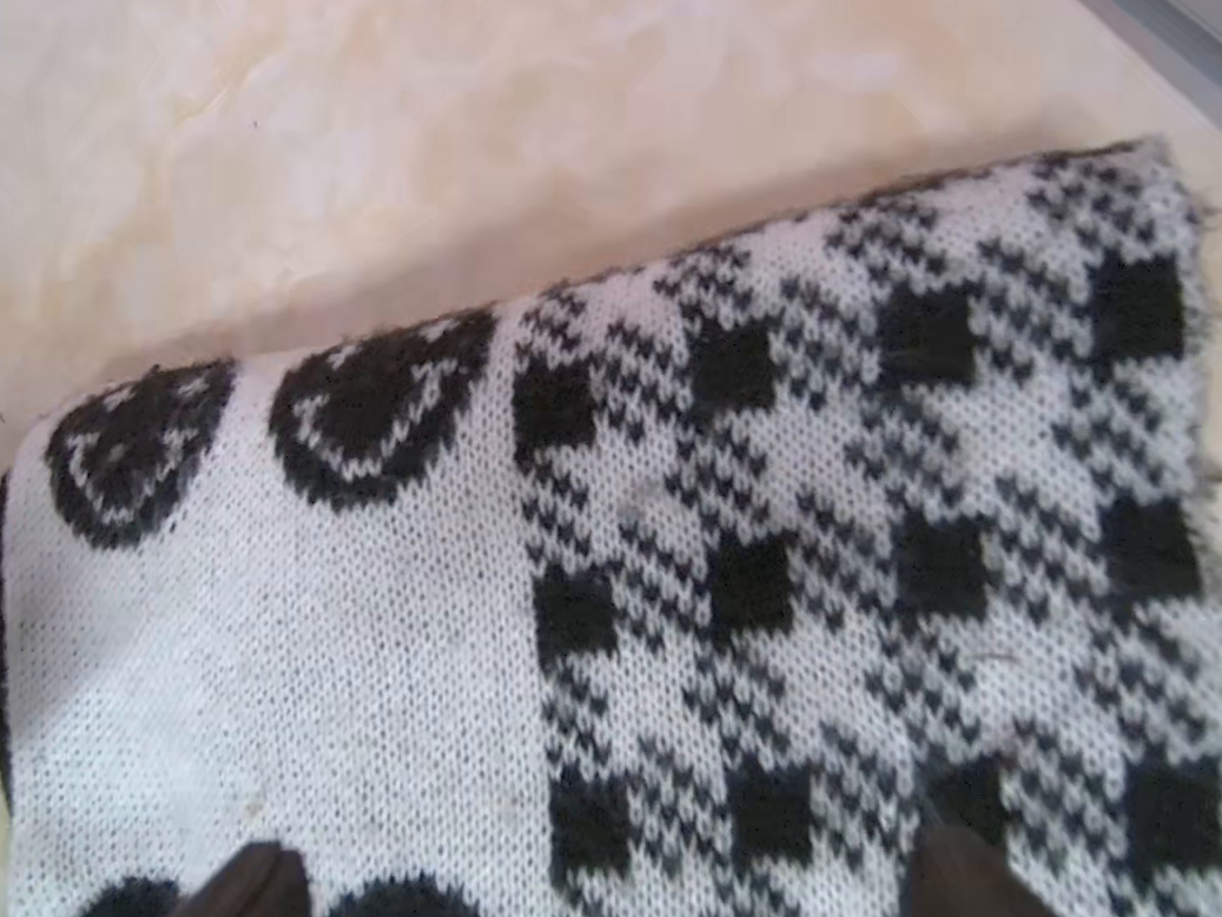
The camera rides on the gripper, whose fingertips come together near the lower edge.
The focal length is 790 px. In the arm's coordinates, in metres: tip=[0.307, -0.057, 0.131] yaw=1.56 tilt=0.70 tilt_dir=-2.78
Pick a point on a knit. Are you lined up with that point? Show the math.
Knit: pixel (569, 604)
Spot straight below the gripper: (705, 775)
Error right in the picture ≈ -0.030 m
Error up in the picture ≈ 0.034 m
Picture right, in the arm's axes = (cos(yaw), sin(yaw)) = (cos(1.56), sin(1.56)) = (0.011, 1.000)
Picture up, in the arm's axes = (-sin(yaw), cos(yaw)) = (-1.000, 0.011)
Move = error right × picture right + error up × picture up = -0.030 × (0.011, 1.000) + 0.034 × (-1.000, 0.011) = (-0.034, -0.030) m
Target = tip + move = (0.307, -0.057) + (-0.034, -0.030) = (0.273, -0.087) m
Length of the move = √((-0.034)² + (-0.030)²) = 0.045 m
Lined up (within 0.02 m)? 0.045 ≥ 0.02, so no
